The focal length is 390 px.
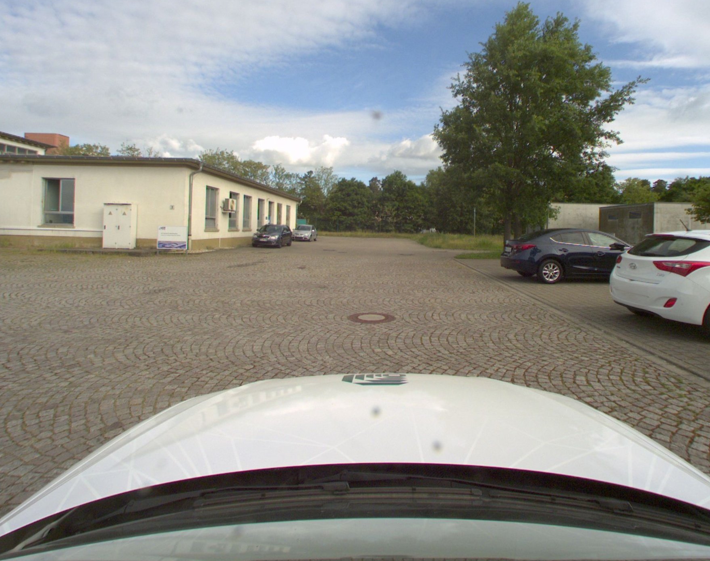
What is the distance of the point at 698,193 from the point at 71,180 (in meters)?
25.4

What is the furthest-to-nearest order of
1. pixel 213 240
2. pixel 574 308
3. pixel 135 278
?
pixel 213 240
pixel 135 278
pixel 574 308

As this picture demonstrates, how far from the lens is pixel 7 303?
7414mm

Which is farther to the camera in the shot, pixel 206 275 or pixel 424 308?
pixel 206 275

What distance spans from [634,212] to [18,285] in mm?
42977

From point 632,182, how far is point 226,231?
6942 centimetres

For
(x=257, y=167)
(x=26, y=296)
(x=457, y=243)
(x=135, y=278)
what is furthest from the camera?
(x=257, y=167)

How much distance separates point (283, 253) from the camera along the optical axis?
2003 cm

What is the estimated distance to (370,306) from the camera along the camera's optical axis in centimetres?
737

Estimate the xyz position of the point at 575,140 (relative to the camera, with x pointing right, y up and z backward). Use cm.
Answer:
(973, 609, -1625)

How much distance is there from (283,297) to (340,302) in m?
1.31

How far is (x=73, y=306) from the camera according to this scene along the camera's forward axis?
736cm

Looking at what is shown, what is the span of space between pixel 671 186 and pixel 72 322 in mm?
86820

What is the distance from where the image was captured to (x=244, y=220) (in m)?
26.1

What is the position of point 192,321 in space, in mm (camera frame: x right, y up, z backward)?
(-2499, -586, -6266)

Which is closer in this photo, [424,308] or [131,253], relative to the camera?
[424,308]

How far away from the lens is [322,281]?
10.4 m

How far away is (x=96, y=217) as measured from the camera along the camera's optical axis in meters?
18.4

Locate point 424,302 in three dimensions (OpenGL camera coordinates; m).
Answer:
(1.36, -0.40, -7.68)

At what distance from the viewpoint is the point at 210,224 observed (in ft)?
69.5

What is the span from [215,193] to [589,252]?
60.3 ft

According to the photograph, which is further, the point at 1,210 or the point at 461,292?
the point at 1,210

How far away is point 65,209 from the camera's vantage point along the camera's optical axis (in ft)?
66.3
